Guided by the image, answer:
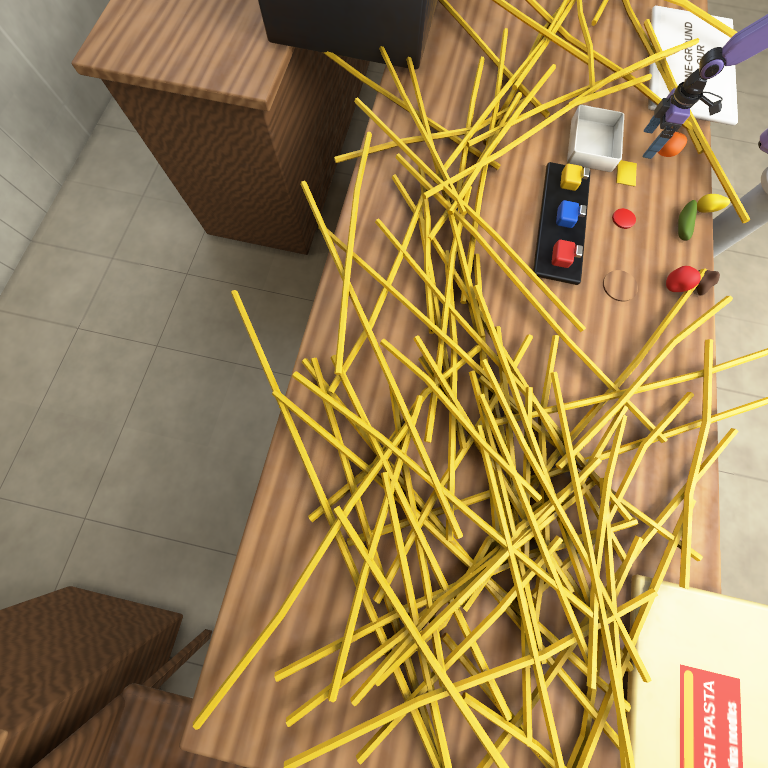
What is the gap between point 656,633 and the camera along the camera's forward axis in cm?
80.0

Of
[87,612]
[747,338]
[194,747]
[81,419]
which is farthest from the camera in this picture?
[747,338]

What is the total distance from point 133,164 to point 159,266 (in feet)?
2.54

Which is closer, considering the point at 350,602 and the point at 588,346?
the point at 350,602

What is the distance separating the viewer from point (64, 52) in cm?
204.1

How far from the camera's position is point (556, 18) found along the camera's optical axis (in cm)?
127.5

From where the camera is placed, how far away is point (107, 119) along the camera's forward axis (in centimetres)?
232.8

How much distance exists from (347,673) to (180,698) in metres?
0.75

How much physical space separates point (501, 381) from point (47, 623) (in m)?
1.80

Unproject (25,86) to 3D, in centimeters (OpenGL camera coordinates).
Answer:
(-189.9, 157.6, -189.4)

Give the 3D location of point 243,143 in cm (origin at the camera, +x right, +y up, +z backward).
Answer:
(-56.1, 96.0, -142.8)

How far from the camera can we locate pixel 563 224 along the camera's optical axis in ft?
3.50

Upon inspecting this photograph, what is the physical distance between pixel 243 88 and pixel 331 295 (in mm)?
834

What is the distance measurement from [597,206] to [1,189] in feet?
9.31

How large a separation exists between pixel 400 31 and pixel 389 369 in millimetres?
1126

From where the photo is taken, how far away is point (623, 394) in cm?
90.0

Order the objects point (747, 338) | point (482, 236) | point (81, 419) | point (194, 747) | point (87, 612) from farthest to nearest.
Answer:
point (747, 338) → point (81, 419) → point (87, 612) → point (482, 236) → point (194, 747)

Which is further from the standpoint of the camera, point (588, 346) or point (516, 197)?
point (516, 197)

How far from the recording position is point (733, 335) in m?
2.02

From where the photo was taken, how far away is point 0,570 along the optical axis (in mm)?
1636

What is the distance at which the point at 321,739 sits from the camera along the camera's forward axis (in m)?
0.76

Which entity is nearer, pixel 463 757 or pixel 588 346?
pixel 463 757

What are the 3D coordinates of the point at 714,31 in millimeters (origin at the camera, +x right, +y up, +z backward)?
(1220, 1301, -1320)
